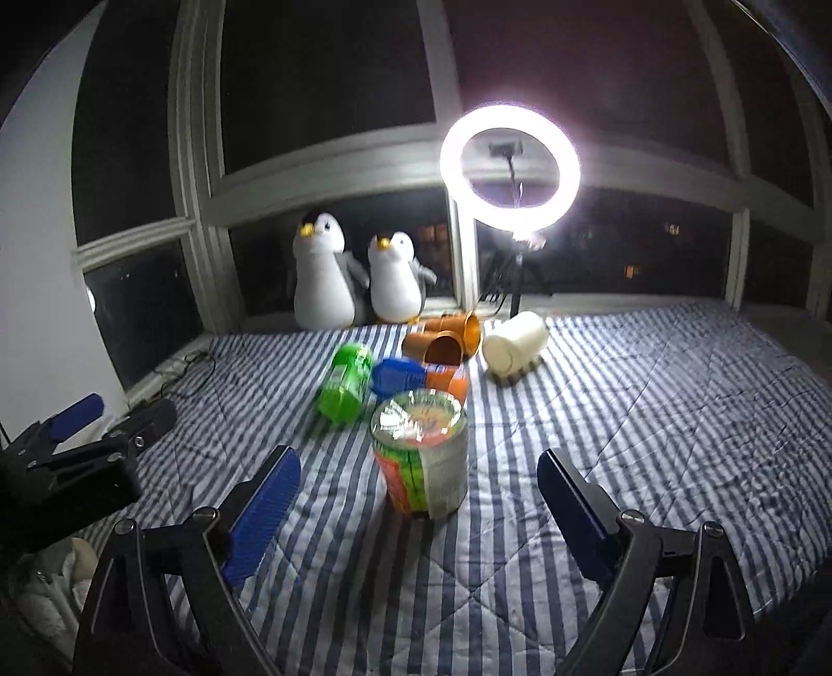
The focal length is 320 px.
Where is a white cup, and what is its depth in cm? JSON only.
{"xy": [515, 343], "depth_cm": 46.4}
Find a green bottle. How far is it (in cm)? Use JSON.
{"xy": [346, 382], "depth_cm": 42.3}
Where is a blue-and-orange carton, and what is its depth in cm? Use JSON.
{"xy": [416, 377], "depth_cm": 41.3}
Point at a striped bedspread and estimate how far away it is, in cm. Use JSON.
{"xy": [650, 416], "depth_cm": 35.3}
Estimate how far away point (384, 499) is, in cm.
31.2
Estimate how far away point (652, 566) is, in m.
0.05
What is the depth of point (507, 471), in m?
0.33
